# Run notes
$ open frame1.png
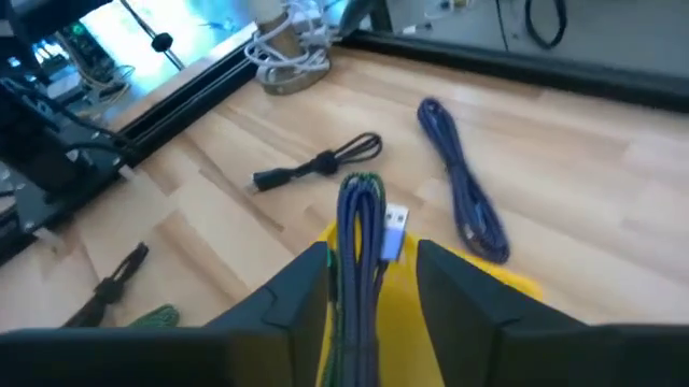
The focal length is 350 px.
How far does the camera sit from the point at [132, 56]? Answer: 134.6 in
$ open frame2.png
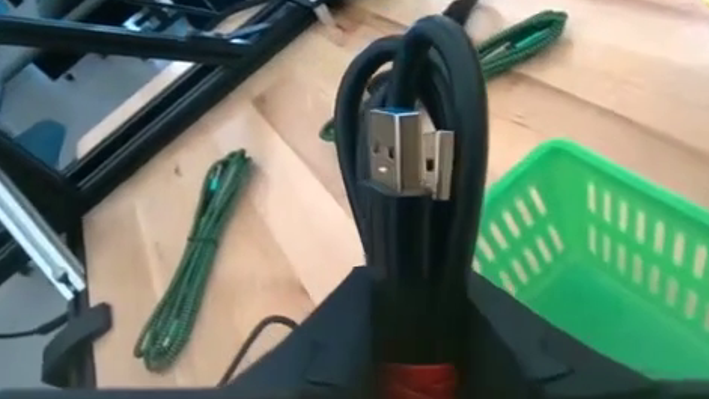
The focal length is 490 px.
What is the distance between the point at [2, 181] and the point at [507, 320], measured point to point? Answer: 18.5 in
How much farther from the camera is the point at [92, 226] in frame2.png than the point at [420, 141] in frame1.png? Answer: 5.9 in
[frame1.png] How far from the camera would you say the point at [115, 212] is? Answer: 15.0 in
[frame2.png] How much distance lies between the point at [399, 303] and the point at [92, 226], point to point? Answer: 17.7 in
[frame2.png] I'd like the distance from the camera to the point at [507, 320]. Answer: 3.0 in
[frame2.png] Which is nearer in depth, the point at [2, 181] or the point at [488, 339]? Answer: The point at [488, 339]
